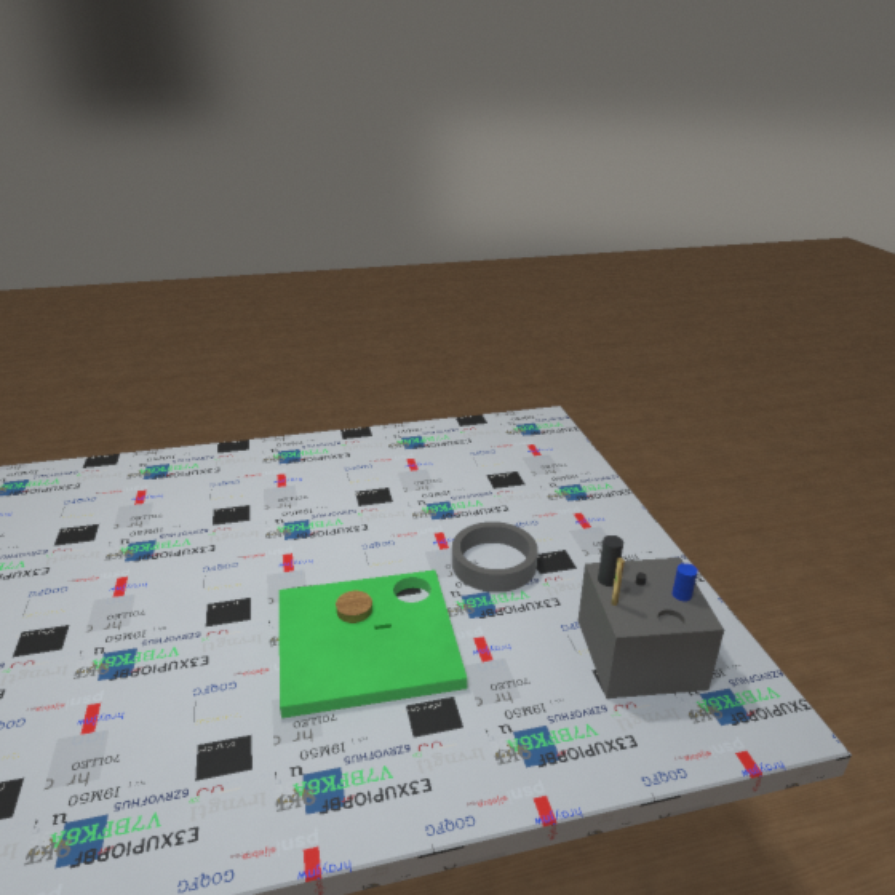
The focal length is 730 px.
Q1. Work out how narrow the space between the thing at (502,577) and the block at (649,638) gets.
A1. About 2.8 inches.

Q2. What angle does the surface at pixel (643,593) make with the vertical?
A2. About 89°.

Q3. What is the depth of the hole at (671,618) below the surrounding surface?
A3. About 0.2 inches.

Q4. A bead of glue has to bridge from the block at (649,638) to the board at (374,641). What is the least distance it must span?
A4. About 4.8 inches.

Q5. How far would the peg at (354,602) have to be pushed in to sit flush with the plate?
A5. About 0.4 inches.

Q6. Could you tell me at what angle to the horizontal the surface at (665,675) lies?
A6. About 90°.

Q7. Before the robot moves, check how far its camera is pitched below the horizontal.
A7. About 30°.

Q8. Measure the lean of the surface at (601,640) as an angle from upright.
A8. About 0°.

